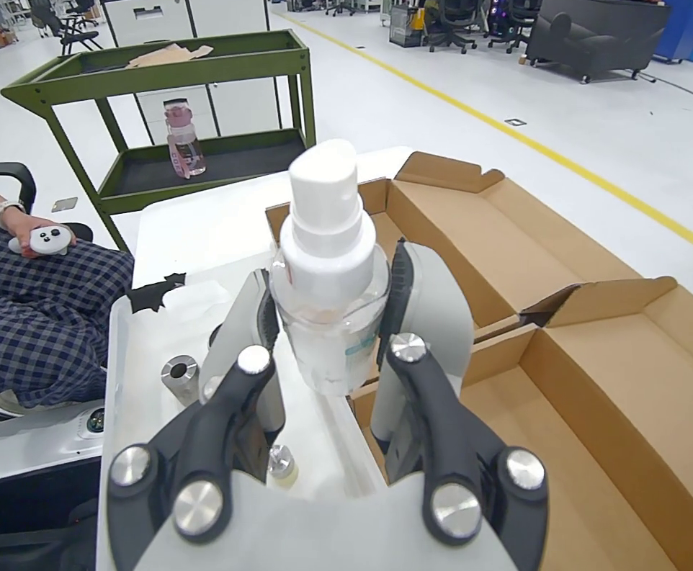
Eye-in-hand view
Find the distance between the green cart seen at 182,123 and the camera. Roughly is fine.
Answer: 1.0 metres.
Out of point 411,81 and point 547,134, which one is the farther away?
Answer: Point 411,81.
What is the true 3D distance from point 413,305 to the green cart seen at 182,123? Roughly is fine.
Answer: 1.2 metres.
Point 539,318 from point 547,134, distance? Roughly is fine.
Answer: 2.2 metres.
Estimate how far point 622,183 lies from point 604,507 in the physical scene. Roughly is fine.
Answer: 2.0 metres.
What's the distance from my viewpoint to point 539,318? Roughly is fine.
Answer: 0.4 metres.
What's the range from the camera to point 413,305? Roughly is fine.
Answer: 0.1 metres.
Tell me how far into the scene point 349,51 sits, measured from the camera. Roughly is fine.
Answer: 3.7 metres.
